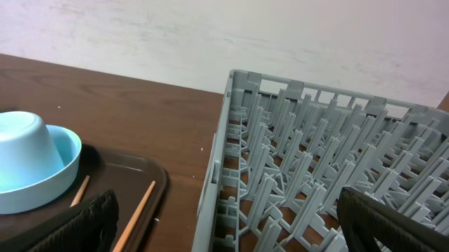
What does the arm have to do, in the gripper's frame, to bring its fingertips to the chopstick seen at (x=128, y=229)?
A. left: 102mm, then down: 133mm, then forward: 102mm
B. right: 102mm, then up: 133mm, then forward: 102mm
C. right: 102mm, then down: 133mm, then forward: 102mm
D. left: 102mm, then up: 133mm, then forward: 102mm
A.
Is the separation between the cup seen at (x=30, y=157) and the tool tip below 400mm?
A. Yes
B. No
A.
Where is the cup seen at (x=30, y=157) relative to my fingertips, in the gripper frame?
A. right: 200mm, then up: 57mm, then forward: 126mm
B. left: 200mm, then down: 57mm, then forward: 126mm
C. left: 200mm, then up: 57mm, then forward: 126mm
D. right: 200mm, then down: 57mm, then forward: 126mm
B.
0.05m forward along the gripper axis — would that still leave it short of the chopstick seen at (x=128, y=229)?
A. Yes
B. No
A.
